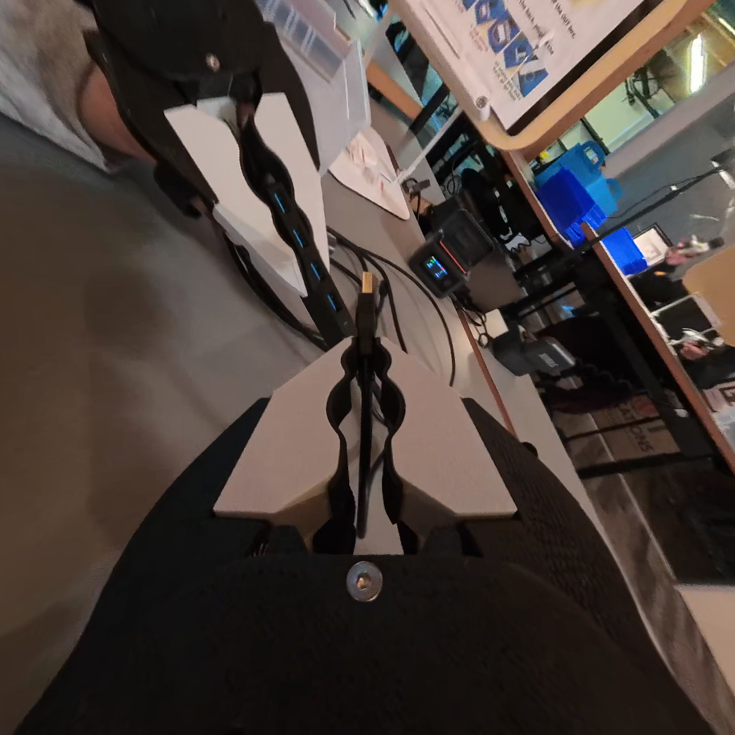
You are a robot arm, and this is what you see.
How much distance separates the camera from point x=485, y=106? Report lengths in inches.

14.7 inches

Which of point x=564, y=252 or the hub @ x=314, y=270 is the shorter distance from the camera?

the hub @ x=314, y=270

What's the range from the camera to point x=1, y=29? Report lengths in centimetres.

14.9 centimetres

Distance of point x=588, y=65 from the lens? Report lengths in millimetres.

354 millimetres

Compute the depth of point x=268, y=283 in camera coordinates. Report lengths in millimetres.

258 millimetres

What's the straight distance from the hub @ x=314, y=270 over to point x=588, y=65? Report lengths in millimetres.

443 millimetres

